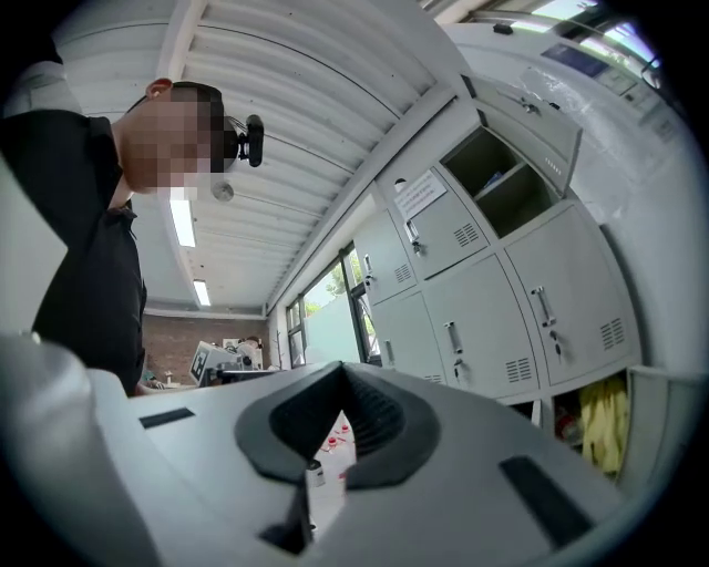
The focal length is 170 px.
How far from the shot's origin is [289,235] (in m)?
2.365

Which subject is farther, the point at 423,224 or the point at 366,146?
the point at 366,146

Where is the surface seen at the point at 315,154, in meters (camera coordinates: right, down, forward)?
(-0.320, -1.260, 1.384)

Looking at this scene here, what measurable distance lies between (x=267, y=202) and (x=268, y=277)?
1908 mm

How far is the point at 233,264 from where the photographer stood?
2.615m

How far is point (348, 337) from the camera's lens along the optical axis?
2178 millimetres

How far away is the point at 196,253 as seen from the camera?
211.2 cm

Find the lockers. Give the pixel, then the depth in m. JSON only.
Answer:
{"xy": [500, 298], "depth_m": 0.391}

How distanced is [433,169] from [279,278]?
3429mm

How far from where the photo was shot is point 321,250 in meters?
2.357

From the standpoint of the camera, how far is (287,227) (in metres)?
2.205

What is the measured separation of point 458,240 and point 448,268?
0.338 ft

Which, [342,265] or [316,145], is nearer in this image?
[316,145]

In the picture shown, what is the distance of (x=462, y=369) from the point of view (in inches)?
17.71

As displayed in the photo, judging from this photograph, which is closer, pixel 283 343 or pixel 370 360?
pixel 370 360

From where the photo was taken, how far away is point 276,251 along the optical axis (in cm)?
263.4

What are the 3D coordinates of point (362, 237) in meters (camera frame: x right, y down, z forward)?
(0.085, -0.261, 0.933)

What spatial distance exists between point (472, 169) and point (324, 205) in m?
1.745
